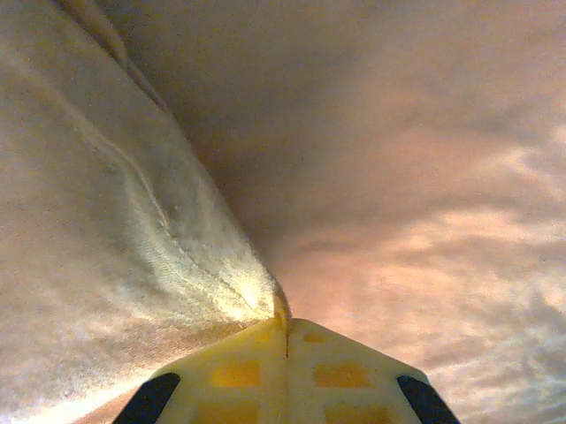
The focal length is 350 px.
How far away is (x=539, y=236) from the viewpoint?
148mm

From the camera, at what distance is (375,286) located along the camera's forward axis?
0.13 meters

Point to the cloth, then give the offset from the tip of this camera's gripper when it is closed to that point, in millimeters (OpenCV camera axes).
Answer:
(285, 322), offset (-1, -6, -7)

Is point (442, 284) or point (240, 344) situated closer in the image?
point (240, 344)

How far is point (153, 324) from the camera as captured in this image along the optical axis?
0.10 metres

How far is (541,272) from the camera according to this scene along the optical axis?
0.534 ft

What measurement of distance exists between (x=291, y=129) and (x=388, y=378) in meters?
0.06

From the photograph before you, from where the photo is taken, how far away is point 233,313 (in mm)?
106

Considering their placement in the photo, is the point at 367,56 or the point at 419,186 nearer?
the point at 367,56

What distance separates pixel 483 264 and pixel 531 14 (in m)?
0.09

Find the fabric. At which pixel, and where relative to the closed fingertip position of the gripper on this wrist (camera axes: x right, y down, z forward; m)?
(133, 222), offset (-0.040, -0.031, -0.005)

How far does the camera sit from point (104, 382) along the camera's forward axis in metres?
0.11

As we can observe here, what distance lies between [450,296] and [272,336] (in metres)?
0.10

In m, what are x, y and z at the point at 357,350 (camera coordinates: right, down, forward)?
(0.016, 0.029, 0.073)

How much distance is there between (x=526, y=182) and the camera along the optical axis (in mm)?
130

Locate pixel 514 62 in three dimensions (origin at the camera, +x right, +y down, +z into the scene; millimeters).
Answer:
(70, -45, 103)

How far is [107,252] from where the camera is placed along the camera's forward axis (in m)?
0.09

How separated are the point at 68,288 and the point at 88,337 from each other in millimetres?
18

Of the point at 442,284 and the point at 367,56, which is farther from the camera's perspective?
the point at 442,284
